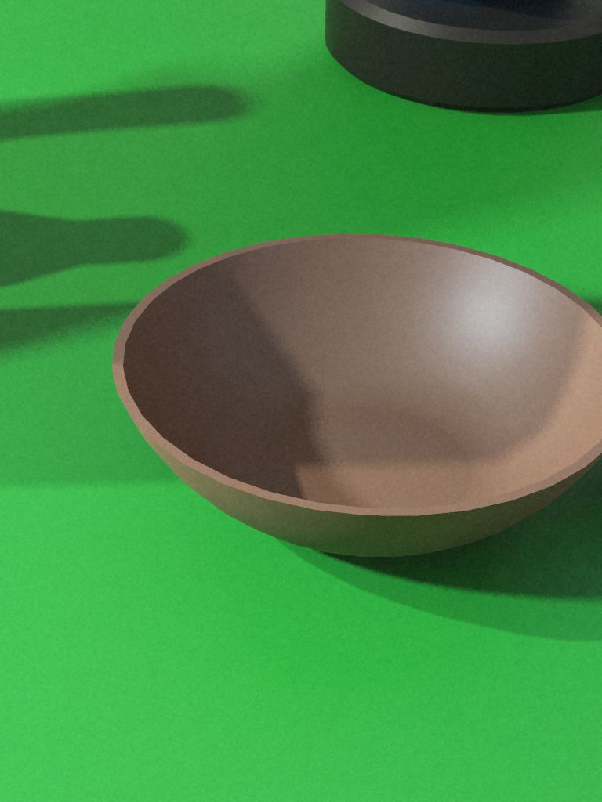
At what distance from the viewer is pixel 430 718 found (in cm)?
43.2

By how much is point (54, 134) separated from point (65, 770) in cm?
34.0

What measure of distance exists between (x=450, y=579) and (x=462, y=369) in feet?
0.279

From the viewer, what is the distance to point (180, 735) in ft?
1.394

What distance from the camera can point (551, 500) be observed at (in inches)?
18.08

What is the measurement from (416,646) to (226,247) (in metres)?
0.213

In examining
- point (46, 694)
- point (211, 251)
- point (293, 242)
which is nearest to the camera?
point (46, 694)

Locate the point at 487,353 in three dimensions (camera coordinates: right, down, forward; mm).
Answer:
(56, -14, 537)

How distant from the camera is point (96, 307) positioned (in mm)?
587

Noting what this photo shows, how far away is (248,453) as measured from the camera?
0.514 meters

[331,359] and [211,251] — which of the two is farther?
[211,251]

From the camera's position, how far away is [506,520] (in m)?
0.451

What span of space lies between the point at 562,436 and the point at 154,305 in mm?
121

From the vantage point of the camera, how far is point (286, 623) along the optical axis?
0.459 m

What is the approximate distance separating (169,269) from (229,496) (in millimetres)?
180

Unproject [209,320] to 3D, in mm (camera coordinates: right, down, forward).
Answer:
(-27, -24, 530)

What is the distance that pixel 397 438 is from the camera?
0.523 m

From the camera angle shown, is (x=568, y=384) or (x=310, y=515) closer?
(x=310, y=515)

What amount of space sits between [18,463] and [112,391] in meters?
0.045

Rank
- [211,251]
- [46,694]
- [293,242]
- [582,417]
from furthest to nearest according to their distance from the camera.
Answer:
1. [211,251]
2. [293,242]
3. [582,417]
4. [46,694]

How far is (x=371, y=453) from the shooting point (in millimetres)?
516

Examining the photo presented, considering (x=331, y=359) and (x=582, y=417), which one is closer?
(x=582, y=417)

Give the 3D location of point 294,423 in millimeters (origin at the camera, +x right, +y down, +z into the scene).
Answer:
(-2, 7, 528)
